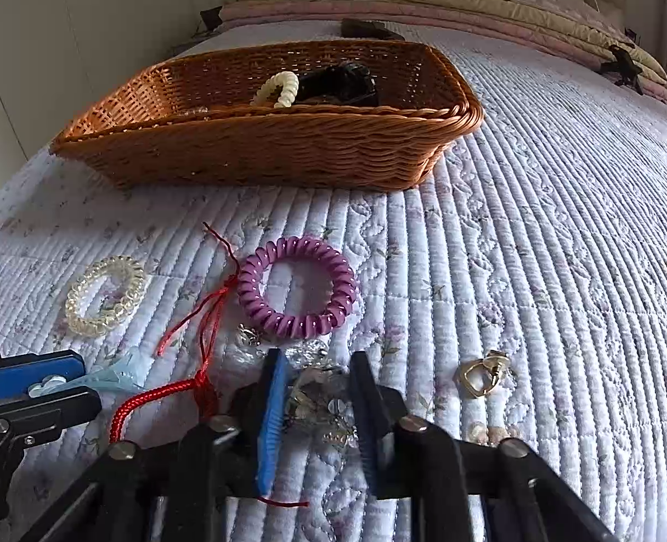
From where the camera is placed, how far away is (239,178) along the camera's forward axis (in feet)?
0.660

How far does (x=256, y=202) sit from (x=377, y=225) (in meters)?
0.073

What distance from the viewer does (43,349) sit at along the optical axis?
0.129 meters

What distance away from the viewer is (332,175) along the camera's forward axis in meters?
0.192

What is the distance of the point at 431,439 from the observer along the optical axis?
0.238ft

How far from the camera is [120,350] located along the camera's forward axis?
0.133 meters

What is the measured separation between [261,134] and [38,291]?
174 mm

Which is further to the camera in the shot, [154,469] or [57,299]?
[57,299]

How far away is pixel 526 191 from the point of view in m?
0.203

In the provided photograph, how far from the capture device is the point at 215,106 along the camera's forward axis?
29.1cm

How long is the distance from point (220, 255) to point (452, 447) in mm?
141

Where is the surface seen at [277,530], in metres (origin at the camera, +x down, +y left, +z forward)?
(0.087, 0.018, 0.088)

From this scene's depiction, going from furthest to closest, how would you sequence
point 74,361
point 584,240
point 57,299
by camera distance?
point 584,240 → point 57,299 → point 74,361

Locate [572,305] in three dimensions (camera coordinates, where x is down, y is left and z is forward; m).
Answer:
(0.017, -0.123, 0.142)

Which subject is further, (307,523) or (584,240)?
(584,240)

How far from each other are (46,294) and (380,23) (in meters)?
0.862

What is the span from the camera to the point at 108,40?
938 millimetres

